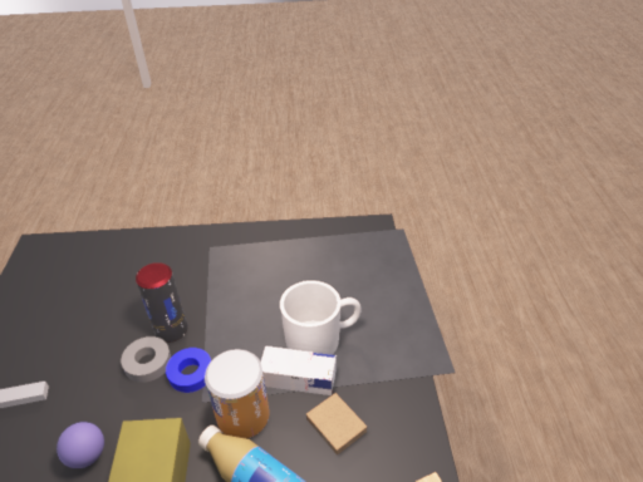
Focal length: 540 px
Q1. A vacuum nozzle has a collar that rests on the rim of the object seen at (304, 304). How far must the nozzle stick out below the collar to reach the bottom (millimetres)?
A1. 88 millimetres

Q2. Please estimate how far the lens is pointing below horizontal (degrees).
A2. 42°

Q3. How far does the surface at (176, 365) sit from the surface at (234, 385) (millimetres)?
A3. 172 millimetres

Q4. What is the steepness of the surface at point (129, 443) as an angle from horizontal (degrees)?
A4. 0°

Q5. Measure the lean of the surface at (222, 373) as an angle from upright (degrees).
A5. 90°

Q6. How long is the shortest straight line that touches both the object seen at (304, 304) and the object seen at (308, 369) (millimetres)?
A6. 7 millimetres

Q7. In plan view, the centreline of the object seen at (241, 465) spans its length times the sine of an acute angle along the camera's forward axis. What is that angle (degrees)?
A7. 37°

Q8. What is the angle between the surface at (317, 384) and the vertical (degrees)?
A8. 1°

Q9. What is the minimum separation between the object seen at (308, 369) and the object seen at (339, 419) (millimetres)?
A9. 7 millimetres

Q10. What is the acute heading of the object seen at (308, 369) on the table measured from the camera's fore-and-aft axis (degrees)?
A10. 79°

